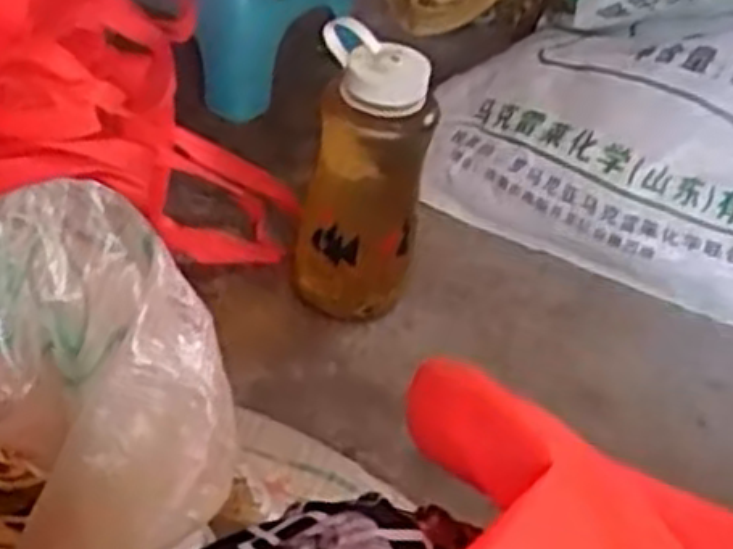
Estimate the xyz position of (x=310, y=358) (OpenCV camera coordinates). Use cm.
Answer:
(-4.9, 7.2, 96.4)

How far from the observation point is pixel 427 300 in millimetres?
1063

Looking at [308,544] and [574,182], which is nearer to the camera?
[308,544]

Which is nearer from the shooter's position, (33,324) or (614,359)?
(33,324)

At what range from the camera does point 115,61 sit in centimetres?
100.0

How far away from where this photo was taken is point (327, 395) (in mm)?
938

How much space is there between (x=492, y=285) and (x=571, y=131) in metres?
0.167

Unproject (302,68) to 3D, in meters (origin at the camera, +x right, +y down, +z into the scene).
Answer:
(-0.068, -0.216, 1.171)

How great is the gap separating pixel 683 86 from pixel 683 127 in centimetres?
3.9

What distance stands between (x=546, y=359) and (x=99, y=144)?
46.2 cm

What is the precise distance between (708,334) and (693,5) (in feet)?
1.148

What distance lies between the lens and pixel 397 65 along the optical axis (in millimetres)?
888

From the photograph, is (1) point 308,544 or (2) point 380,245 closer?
(1) point 308,544

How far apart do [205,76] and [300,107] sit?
106 mm

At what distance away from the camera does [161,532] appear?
1.727ft

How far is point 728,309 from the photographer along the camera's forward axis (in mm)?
1080

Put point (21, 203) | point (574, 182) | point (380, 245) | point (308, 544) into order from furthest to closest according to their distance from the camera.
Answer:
1. point (574, 182)
2. point (380, 245)
3. point (21, 203)
4. point (308, 544)

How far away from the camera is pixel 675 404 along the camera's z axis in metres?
1.023

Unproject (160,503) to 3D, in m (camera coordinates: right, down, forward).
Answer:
(-0.099, 0.110, 0.529)

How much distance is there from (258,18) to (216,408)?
69.2 cm

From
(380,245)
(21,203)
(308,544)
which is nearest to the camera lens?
(308,544)

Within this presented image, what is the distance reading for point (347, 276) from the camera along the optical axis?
3.320 feet

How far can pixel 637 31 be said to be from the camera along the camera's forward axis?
1231 mm
